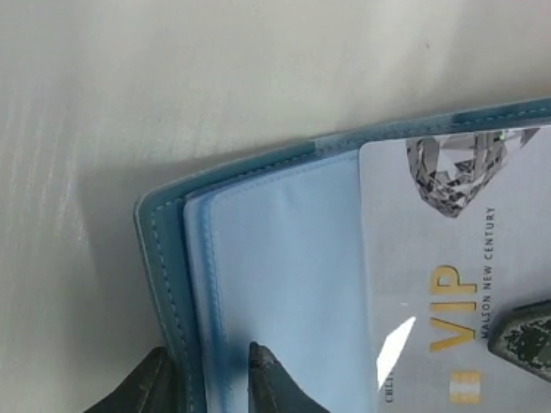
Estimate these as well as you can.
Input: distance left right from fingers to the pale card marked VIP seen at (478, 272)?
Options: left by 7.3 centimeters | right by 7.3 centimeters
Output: right by 7.3 centimeters
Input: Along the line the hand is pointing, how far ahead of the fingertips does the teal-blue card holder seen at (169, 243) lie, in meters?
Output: 0.013 meters.
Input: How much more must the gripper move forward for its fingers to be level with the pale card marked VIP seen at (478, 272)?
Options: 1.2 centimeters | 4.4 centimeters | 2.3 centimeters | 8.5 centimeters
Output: 2.3 centimeters
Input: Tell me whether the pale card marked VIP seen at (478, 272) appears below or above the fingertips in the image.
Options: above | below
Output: above
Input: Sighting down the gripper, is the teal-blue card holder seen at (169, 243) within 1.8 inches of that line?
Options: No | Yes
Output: Yes
